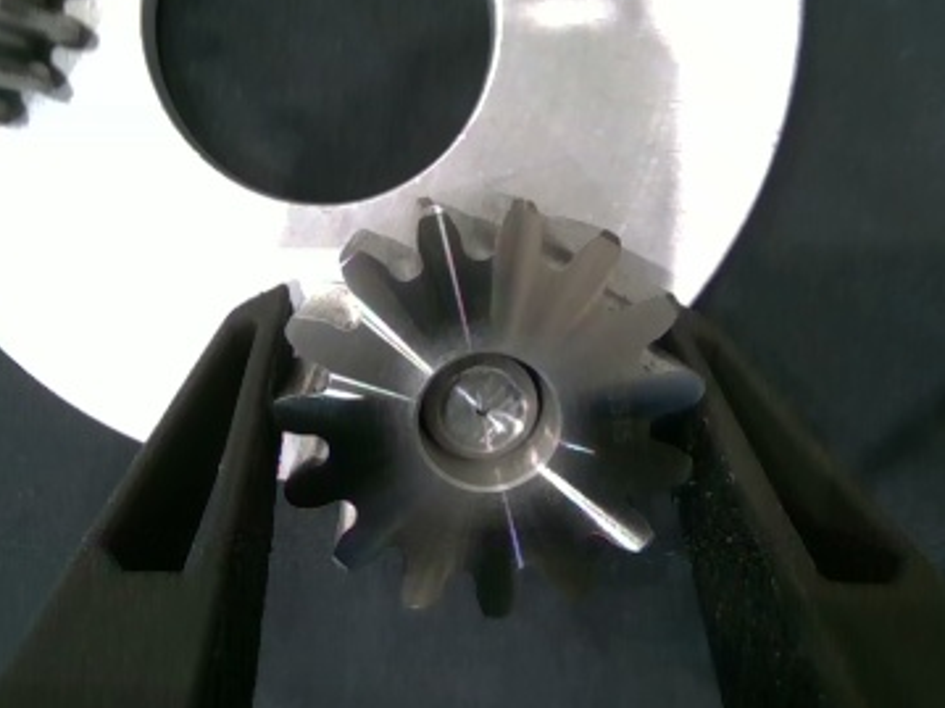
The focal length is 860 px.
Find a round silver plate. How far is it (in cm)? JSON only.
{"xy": [96, 240], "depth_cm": 13.2}
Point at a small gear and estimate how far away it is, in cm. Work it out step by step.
Location: (488, 396)
Opposite edges: (472, 572), (507, 216)
Apparent size = sqrt((507 - 472)**2 + (572 - 216)**2) = 358 px
Physical size ~ 4.1 cm
Depth = focal length * physical size / apparent size = 860 * 4.1 / 358 = 9.8 cm
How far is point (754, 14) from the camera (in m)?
0.127
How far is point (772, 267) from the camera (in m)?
0.139
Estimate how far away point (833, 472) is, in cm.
8.9
